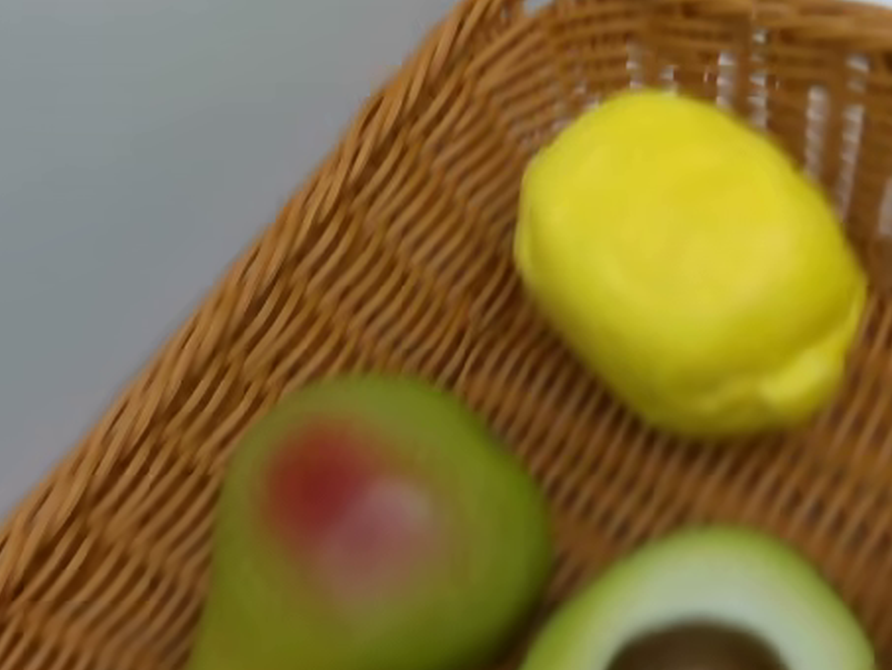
[request] If the arm must stay on the far side of the lemon from the pear, which side of the lemon should it be on, left or right?
A) left
B) right
[reply] B)
[request] If the gripper drifted off the lemon and ended up over the pear, which way did it drift, left or right?
A) right
B) left
[reply] B)
[request] Suppose the image is rotated 180 degrees. Which of the pear or the lemon would end up nearer the bottom edge?
A) the pear
B) the lemon
[reply] B)
